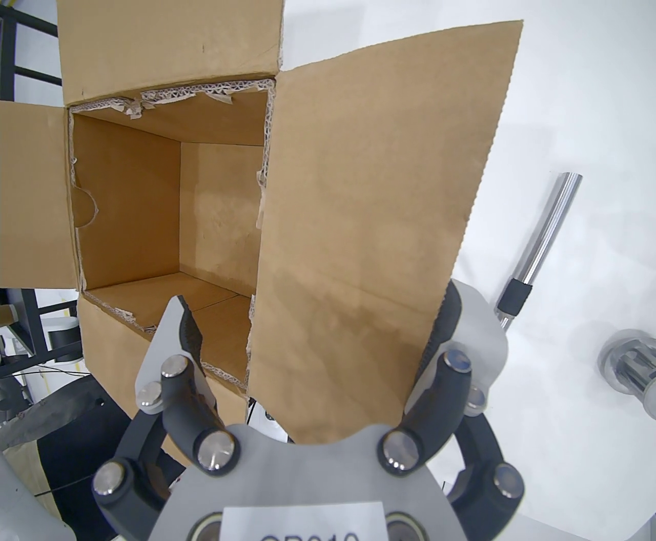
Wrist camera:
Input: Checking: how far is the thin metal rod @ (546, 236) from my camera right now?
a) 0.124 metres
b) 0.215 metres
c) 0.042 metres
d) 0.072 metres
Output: b) 0.215 metres
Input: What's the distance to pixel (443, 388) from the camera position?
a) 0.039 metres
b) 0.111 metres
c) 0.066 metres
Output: c) 0.066 metres
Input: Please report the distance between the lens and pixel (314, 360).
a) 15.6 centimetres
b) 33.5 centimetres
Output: a) 15.6 centimetres
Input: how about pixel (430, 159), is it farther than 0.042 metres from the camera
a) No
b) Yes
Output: b) Yes
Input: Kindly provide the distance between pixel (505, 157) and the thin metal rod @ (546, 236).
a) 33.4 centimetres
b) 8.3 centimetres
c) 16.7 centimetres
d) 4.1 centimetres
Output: b) 8.3 centimetres
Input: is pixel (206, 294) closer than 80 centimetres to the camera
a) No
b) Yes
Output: b) Yes
